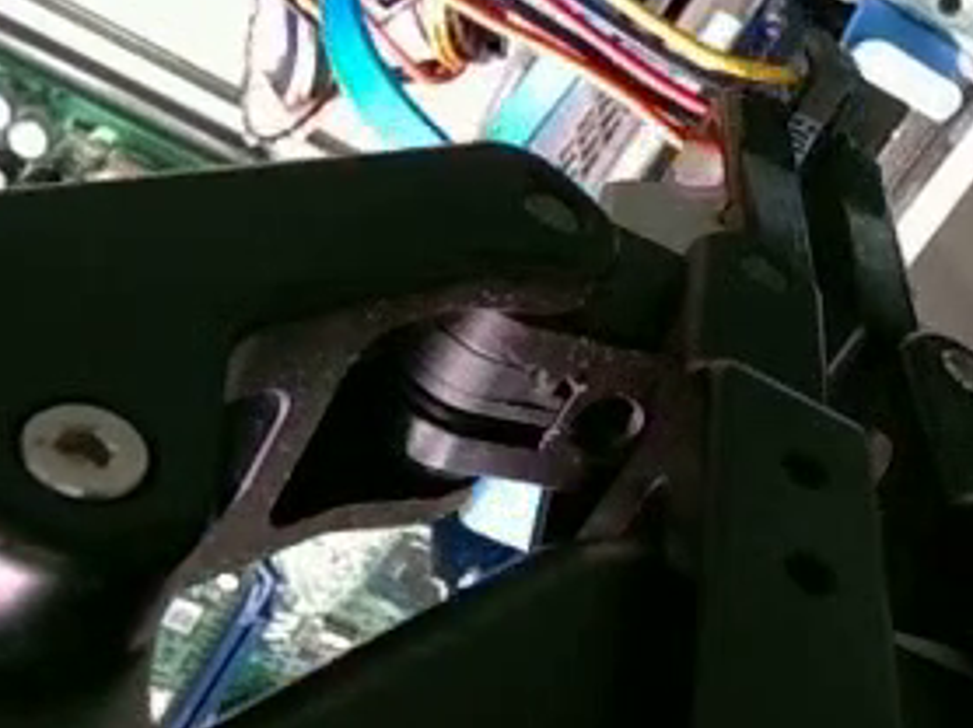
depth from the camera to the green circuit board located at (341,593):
39.3 cm.
